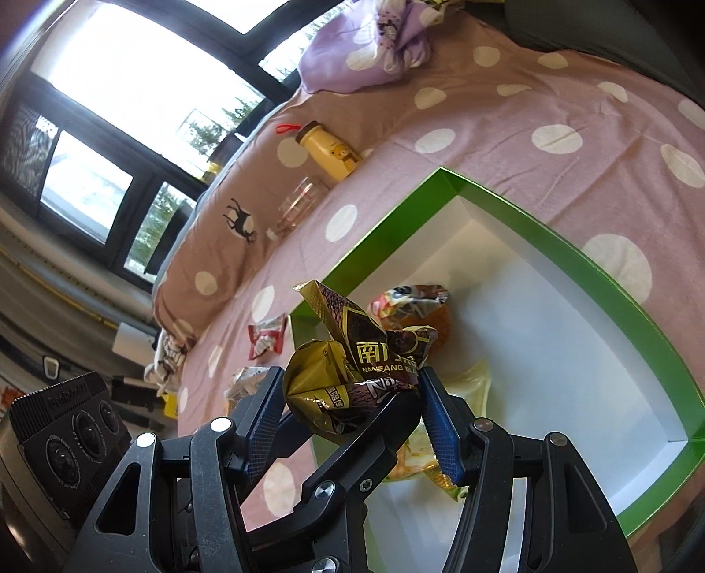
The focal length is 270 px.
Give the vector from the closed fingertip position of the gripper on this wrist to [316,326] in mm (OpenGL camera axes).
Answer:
(-37, 11, -149)

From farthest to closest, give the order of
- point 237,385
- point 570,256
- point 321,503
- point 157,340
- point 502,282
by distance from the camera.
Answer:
point 157,340
point 237,385
point 502,282
point 570,256
point 321,503

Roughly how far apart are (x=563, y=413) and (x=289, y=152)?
0.603 meters

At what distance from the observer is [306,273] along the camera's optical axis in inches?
16.43

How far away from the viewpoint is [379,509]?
0.570ft

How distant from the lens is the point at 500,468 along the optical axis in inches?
2.09

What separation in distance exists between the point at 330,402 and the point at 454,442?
4.4cm

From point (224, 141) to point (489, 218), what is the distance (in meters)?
1.297

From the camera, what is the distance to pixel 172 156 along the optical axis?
0.944m

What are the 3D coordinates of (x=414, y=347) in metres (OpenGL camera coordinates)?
(0.026, -0.019, -0.108)

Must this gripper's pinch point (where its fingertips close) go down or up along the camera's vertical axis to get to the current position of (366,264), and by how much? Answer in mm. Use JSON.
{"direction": "up", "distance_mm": 71}

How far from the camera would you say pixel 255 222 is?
0.577 m

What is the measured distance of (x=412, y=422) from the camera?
0.314 feet

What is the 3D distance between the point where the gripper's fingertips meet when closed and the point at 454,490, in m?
0.106

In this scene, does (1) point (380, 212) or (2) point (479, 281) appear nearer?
(2) point (479, 281)

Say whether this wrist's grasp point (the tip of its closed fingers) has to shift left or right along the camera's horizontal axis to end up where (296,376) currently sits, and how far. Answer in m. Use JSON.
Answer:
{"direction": "left", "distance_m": 0.021}

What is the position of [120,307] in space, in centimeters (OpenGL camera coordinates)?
(-124.6, -3.4, -108.2)

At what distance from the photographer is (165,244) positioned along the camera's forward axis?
118.2cm

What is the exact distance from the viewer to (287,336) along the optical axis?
38.0 cm

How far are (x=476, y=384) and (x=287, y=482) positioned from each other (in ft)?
0.774

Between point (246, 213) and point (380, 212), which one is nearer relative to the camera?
point (380, 212)

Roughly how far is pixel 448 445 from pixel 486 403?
0.106 m

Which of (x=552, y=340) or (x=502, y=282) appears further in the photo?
(x=502, y=282)

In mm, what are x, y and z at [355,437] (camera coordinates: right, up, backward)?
(2, -46, -83)

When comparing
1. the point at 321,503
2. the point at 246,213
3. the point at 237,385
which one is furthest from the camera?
the point at 246,213

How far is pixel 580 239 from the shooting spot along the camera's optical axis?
0.525ft

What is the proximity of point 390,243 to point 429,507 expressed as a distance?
0.223 meters
